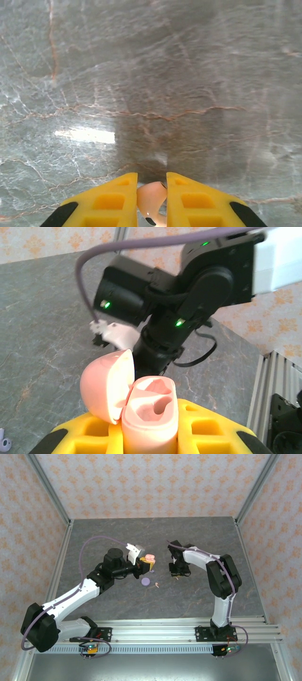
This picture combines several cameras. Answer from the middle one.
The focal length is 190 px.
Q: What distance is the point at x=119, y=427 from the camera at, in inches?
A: About 2.5 in.
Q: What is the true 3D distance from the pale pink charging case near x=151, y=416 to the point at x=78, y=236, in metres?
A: About 0.707 m.
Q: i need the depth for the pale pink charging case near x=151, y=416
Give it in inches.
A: About 2.8 in.
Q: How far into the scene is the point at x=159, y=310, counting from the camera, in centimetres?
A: About 21.8 cm.
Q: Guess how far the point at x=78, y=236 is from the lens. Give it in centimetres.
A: About 62.0 cm.
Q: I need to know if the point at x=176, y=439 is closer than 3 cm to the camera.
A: No.
